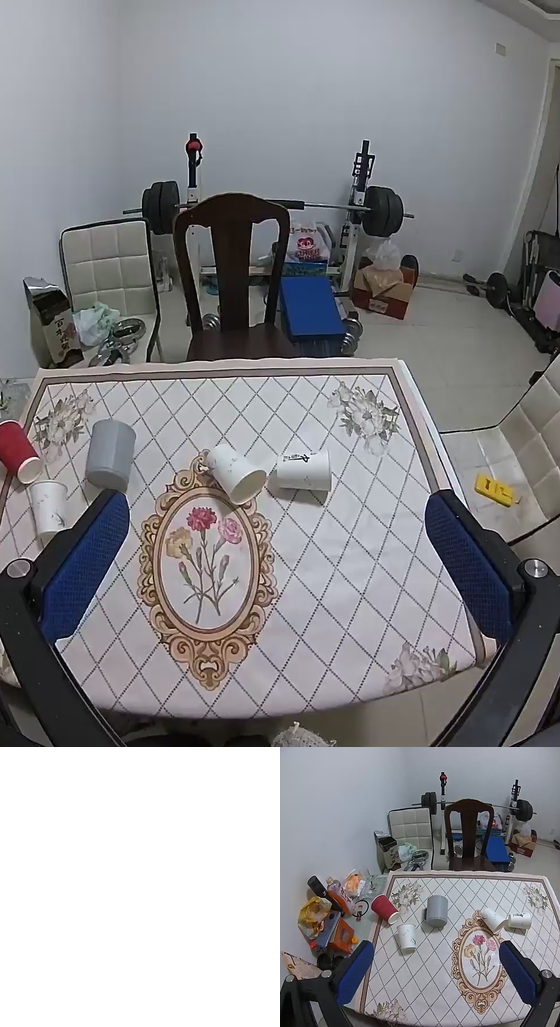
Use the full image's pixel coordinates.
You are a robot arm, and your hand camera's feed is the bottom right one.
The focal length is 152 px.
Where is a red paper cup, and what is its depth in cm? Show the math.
Pixel: (384, 909)
Endpoints: (374, 898), (395, 922)
Apparent size = sqrt((395 - 374)^2 + (922 - 898)^2) = 32 px
Real size ≈ 13.3 cm
Distance from the camera = focal length * real size / apparent size = 152 * 13.3 / 32 = 63.2 cm
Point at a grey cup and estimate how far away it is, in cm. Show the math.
Pixel: (437, 911)
Endpoints: (436, 927), (437, 895)
Apparent size = sqrt((437 - 436)^2 + (927 - 895)^2) = 32 px
Real size ≈ 12.4 cm
Distance from the camera = focal length * real size / apparent size = 152 * 12.4 / 32 = 58.9 cm
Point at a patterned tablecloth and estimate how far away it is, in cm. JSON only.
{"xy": [434, 976], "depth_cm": 47.7}
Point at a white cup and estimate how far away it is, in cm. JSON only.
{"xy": [406, 936], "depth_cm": 52.1}
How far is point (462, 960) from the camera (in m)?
0.510
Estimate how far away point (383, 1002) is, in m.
0.419
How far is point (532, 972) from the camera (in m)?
0.068
